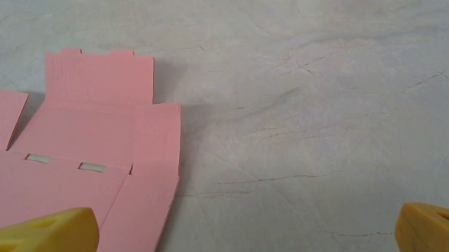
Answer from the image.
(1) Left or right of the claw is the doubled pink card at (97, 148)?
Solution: left
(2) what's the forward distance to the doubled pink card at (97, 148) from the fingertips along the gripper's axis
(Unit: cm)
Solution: 10.5 centimeters
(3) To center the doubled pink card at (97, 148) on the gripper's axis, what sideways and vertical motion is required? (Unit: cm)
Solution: 10.1 centimeters left / 4.3 centimeters down
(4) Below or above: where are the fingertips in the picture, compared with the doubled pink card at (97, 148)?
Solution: below
